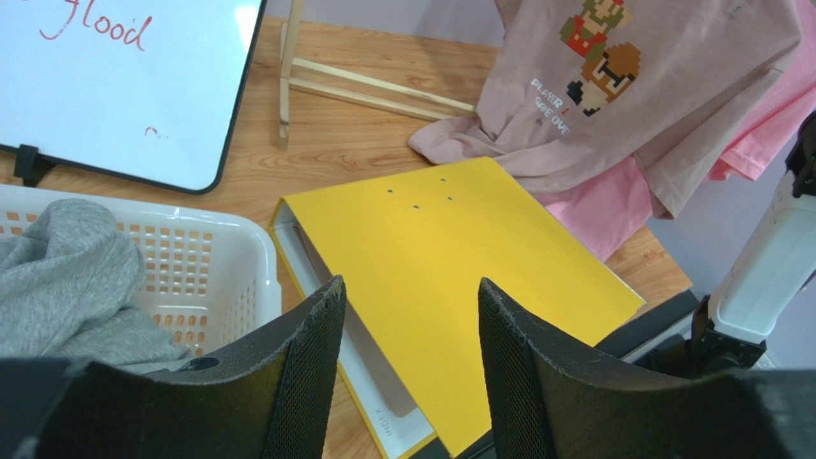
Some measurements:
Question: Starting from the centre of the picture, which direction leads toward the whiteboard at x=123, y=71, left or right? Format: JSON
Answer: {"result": "left"}

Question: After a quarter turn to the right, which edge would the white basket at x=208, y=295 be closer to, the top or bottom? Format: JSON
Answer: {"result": "top"}

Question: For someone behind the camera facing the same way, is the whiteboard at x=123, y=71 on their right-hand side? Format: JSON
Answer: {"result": "no"}

